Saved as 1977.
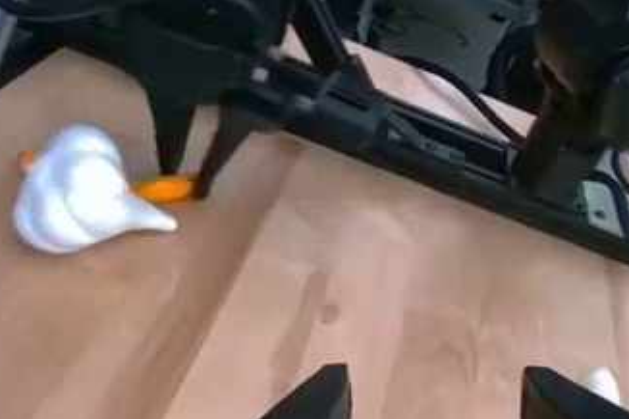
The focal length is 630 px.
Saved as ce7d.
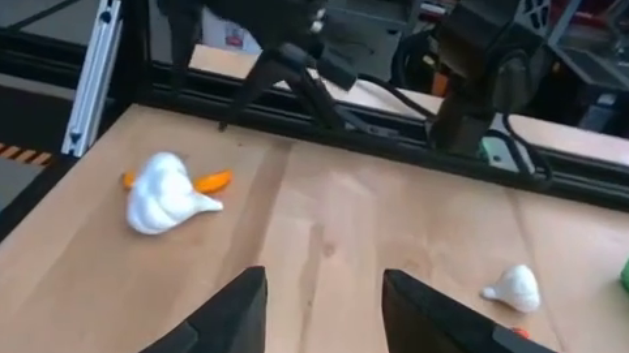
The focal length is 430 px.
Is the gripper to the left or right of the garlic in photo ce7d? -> right
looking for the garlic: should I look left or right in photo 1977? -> left
